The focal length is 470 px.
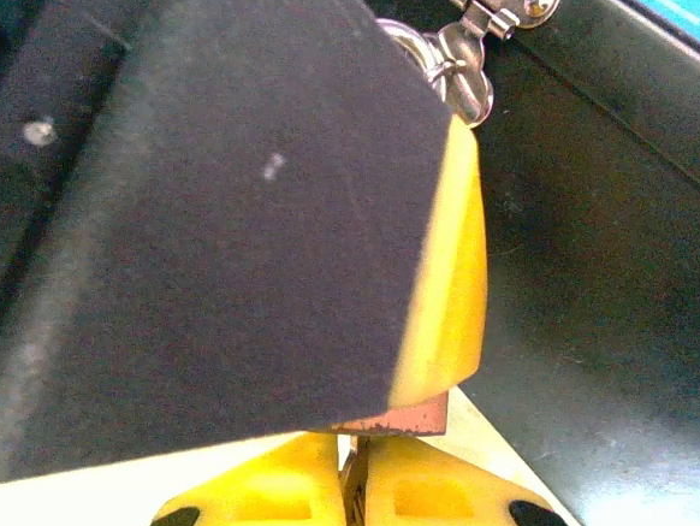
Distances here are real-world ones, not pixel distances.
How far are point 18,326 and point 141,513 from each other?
0.145 meters

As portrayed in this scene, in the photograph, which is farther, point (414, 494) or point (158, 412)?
point (414, 494)

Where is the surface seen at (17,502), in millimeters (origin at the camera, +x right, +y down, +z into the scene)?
(-103, 74, 142)

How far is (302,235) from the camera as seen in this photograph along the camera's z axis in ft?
0.137

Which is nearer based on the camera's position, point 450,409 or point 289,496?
point 289,496

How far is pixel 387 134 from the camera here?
51mm

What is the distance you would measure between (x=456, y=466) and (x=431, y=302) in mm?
38

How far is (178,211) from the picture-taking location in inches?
1.44

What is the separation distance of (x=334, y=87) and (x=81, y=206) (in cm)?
2.7

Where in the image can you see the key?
(349, 485)

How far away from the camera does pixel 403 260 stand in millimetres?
47

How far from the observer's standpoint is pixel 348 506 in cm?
7.8

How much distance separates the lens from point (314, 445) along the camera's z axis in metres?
0.082

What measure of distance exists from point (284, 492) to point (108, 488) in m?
0.110

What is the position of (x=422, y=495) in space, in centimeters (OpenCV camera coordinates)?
(1.1, 3.6, 7.1)

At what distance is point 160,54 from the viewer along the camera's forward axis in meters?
0.038

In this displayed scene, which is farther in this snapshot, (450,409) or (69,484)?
(450,409)

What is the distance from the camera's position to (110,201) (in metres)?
0.034
